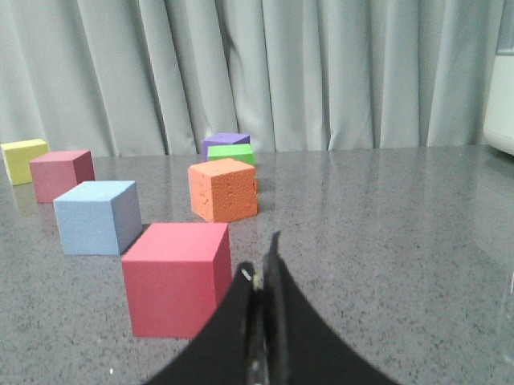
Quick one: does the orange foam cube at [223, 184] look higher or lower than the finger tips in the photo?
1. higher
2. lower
1
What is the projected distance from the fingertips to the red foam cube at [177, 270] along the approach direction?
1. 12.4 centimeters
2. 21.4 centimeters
1
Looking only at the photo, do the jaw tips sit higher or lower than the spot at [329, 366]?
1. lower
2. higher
2
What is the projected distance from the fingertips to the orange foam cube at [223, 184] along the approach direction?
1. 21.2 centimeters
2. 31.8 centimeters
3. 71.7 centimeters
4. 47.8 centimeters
2
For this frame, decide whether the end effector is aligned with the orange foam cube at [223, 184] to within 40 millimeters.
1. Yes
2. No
2
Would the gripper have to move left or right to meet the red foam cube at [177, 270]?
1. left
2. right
1
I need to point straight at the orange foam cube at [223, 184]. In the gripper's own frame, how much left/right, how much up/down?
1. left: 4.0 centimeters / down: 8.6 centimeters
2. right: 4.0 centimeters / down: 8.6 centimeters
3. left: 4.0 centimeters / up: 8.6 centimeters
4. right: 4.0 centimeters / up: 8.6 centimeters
1
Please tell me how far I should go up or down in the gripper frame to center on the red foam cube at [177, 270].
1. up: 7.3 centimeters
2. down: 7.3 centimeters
2
